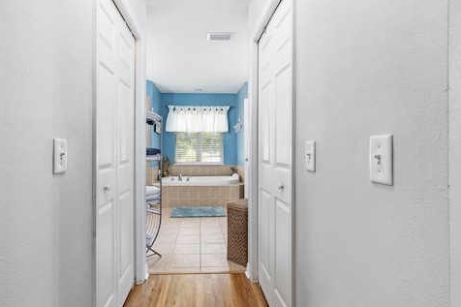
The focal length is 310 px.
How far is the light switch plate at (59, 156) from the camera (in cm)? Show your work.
Endpoints: (60, 138), (59, 174)
Real span ≈ 12.3 cm
Span in the image = √((60 − 59)² + (174 − 138)²) = 36 px
Distance = focal length × real span / span in the image = 310 × 12.3 / 36 = 105.9 cm
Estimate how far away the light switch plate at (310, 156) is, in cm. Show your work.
Endpoints: (310, 140), (310, 171)
Real span ≈ 12.7 cm
Span in the image = 171 − 140 = 31 px
Distance = focal length × real span / span in the image = 310 × 12.7 / 31 = 127.0 cm
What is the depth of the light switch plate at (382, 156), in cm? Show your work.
Endpoints: (381, 134), (381, 184)
Real span ≈ 12.2 cm
Span in the image = 184 − 134 = 50 px
Distance = focal length × real span / span in the image = 310 × 12.2 / 50 = 75.6 cm
